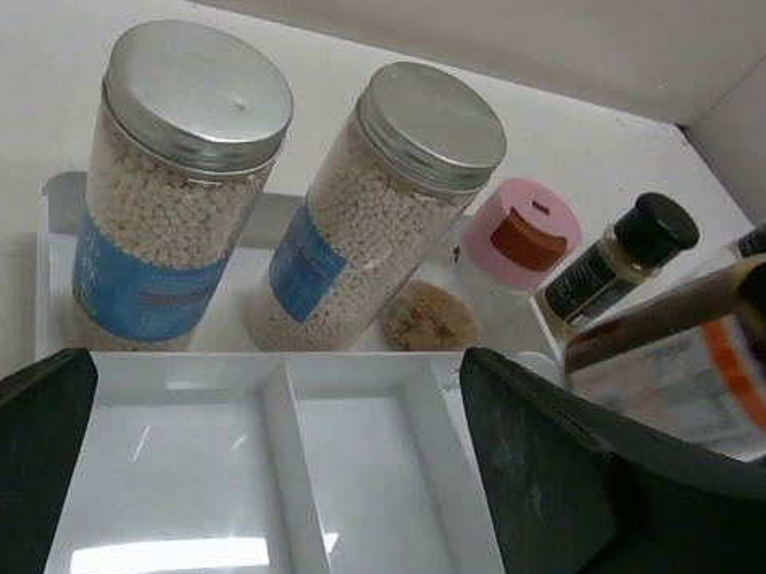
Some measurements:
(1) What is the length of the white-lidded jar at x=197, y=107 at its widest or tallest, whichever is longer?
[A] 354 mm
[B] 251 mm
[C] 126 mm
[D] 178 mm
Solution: C
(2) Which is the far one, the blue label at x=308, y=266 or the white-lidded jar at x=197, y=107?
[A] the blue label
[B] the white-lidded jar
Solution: A
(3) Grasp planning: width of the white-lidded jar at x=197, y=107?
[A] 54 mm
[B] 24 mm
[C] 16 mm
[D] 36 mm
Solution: A
